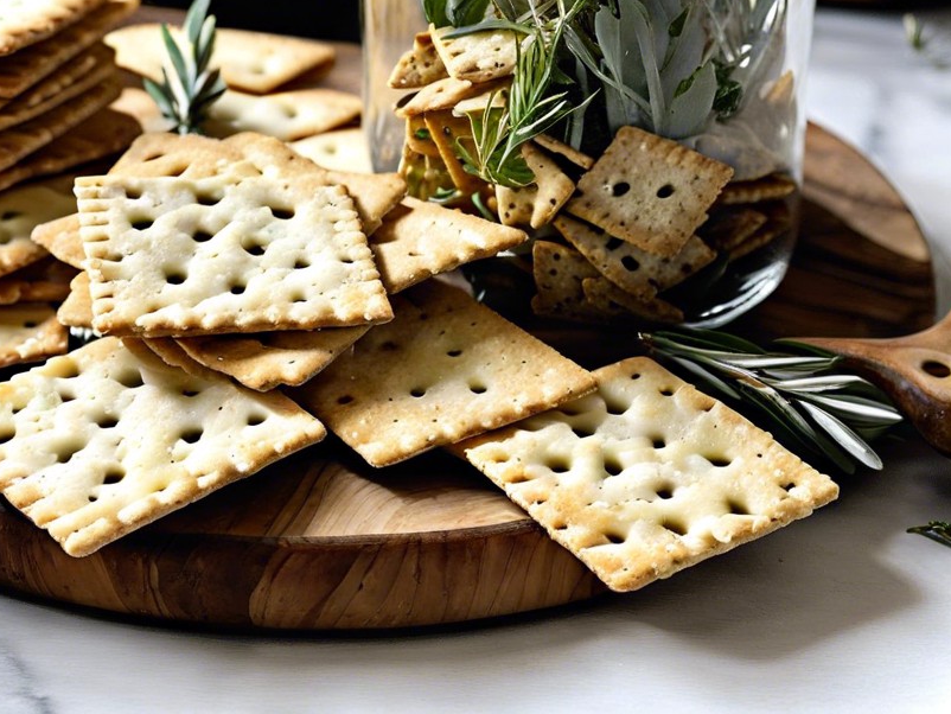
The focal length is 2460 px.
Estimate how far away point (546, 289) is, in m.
0.484
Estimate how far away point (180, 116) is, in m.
0.547
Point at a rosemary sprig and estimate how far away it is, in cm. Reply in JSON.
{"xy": [786, 393], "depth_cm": 45.6}
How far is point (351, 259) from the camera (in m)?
0.468
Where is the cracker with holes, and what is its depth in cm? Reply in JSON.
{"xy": [117, 441], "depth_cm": 44.4}
